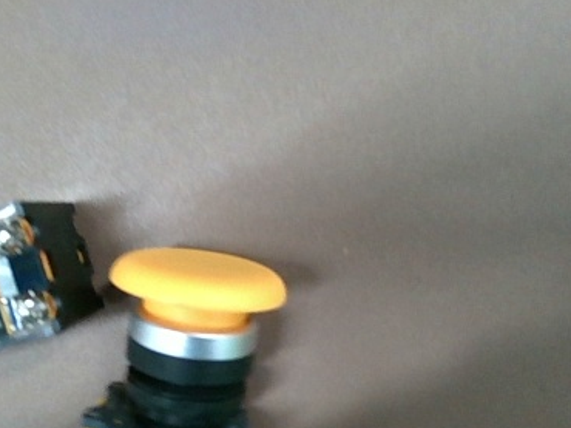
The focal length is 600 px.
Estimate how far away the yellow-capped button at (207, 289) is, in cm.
12.2
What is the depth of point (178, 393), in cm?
12.5
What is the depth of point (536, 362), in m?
0.146
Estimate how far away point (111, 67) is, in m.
0.150
